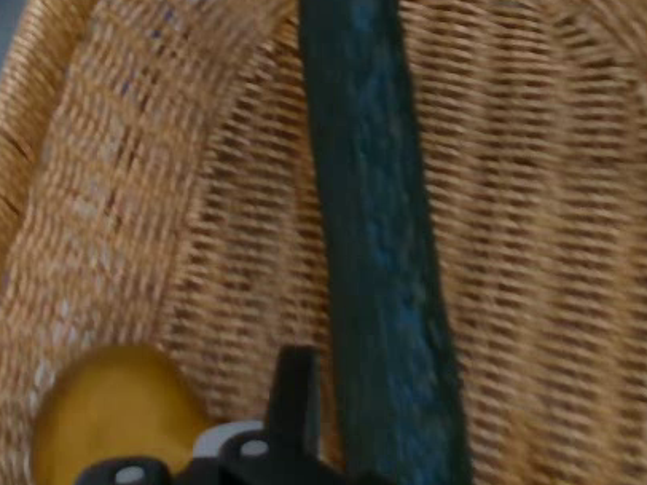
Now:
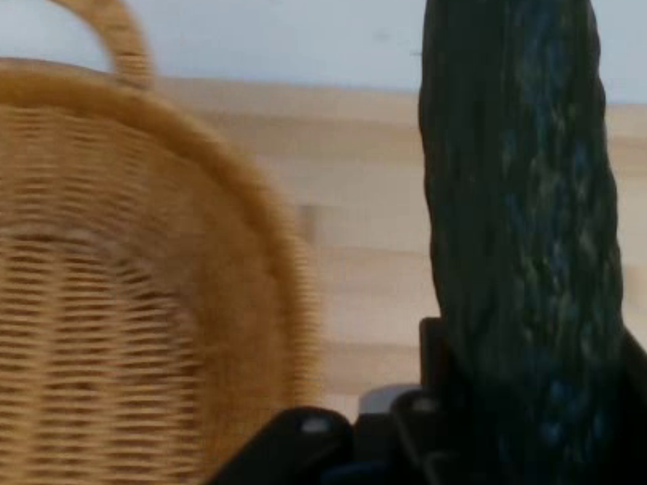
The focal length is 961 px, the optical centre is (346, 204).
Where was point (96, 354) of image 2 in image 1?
[539, 127]
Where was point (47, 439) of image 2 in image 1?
[485, 216]
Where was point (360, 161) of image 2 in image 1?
out of view
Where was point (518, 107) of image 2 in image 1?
moved
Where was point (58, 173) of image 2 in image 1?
out of view
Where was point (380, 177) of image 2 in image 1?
out of view
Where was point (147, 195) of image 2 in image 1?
out of view
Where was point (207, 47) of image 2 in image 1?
out of view
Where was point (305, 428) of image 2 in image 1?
on the gripper
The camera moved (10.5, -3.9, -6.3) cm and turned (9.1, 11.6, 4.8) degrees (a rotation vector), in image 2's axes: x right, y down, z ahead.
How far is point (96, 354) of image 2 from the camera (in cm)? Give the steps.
Match in image 1: (539, 127)
Lens distortion: small
Without the rotation = (539, 127) rotated by (-9.1, -11.6, -4.8) degrees = (341, 273)
Disparity in x = 341 - 96 = 245 px
Pixels from centre = 341 - 346 = -5 px
Depth = (focal length × move right - pixels from centre × move ahead) / disparity = (961 × 10.5 - (-5) × (-6.3)) / 245 = (10090.5 - 31.5) / 245 = 10059 / 245 = 41.1 cm
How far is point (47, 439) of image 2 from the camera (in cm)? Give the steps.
Match in image 1: (485, 216)
Lens distortion: small
Without the rotation = (485, 216) rotated by (-9.1, -11.6, -4.8) degrees = (297, 366)
Disparity in x = 297 - 47 = 250 px
Pixels from centre = 297 - 346 = -49 px
Depth = (focal length × move right - pixels from centre × move ahead) / disparity = (961 × 10.5 - (-49) × (-6.3)) / 250 = (10090.5 - 308.7) / 250 = 9781.8 / 250 = 39.1 cm
